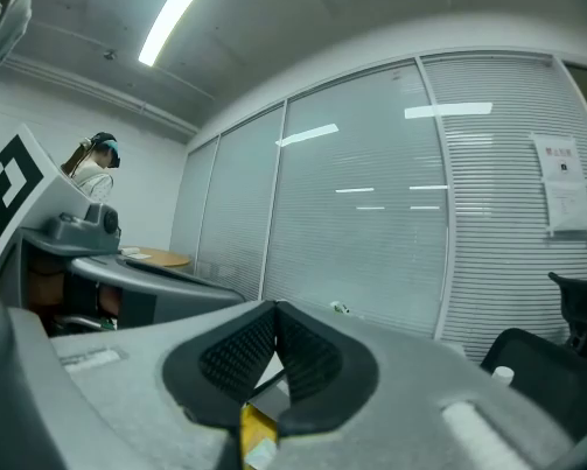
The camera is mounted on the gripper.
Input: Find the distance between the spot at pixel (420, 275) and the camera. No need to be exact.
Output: 769 mm
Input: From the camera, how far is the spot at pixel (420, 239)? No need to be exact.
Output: 784 mm
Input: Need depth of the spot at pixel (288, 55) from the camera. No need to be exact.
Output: 1456 mm
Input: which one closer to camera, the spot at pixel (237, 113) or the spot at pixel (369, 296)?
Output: the spot at pixel (369, 296)
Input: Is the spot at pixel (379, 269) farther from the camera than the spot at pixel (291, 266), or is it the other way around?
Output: the spot at pixel (291, 266)
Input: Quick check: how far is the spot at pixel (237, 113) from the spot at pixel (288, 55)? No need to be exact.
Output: 976 mm
